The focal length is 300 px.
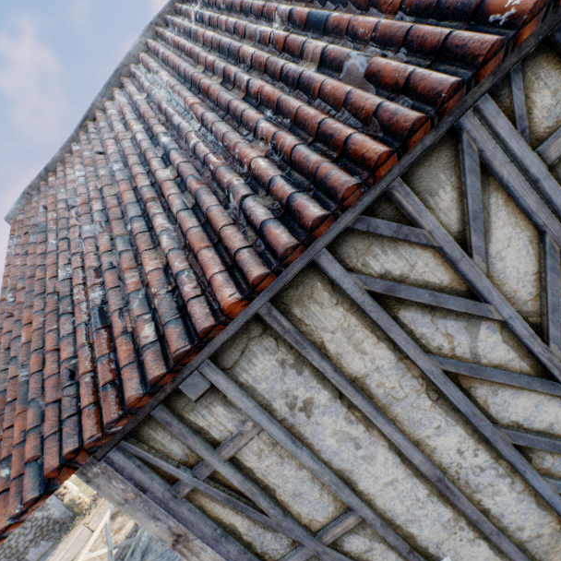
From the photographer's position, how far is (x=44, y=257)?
3.08 m

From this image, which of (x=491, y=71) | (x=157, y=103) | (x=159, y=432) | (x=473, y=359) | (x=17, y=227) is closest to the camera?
(x=491, y=71)

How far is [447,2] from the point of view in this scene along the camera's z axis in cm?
137

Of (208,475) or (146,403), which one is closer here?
(146,403)

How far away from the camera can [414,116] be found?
47.9 inches

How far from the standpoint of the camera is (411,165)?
1.43m

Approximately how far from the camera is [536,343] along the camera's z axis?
5.09 feet

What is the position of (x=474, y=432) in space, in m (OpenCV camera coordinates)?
(1.12, 0.88, 1.70)

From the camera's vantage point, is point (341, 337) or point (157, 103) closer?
point (341, 337)

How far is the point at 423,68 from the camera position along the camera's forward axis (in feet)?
4.45

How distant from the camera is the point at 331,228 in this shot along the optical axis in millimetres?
1452

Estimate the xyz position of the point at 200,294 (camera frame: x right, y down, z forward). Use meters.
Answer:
(-0.43, 0.08, 1.57)

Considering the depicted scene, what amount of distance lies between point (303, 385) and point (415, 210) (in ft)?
3.59

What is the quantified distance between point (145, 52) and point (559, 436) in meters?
5.54

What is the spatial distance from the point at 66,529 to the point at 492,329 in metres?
20.4

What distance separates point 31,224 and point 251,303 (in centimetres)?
376

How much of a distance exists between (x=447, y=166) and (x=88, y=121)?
4621mm

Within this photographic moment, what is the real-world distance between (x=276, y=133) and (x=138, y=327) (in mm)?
1350

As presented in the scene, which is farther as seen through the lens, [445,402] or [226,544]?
[226,544]

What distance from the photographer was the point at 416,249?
151cm

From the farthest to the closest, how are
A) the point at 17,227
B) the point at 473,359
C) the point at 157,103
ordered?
the point at 17,227
the point at 157,103
the point at 473,359

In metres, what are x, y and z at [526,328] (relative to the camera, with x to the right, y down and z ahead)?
(1.27, 0.25, 1.54)

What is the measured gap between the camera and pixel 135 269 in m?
2.03
